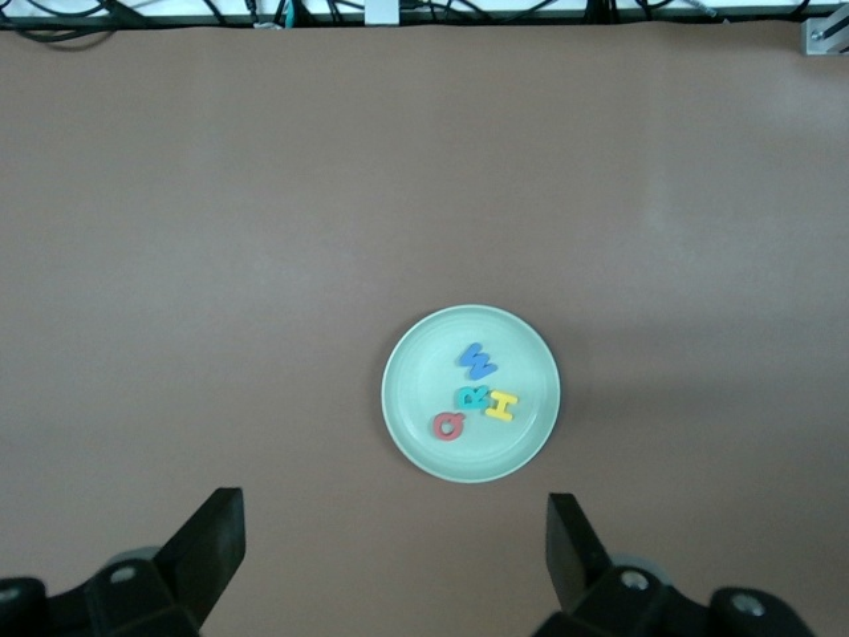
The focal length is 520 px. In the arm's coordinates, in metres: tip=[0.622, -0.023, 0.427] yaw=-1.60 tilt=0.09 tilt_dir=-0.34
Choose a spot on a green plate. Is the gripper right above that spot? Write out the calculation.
Green plate: pixel (426, 374)
Where the gripper would land: (410, 378)
Offset right in the picture ≈ 0.018 m
Offset up in the picture ≈ 0.003 m
Picture right, in the arm's axes = (cos(yaw), sin(yaw)) = (cos(-1.60), sin(-1.60)) = (-0.029, -1.000)
Picture up, in the arm's axes = (-sin(yaw), cos(yaw)) = (1.000, -0.029)
Move = offset right × picture right + offset up × picture up = 0.018 × (-0.029, -1.000) + 0.003 × (1.000, -0.029) = (0.002, -0.018) m
Target = tip + move = (0.622, -0.023) + (0.002, -0.018) = (0.624, -0.041) m
Distance to move = √(0.002² + (-0.018)²) = 0.018 m
Lined up (within 0.02 m)? 0.018 < 0.02, so yes
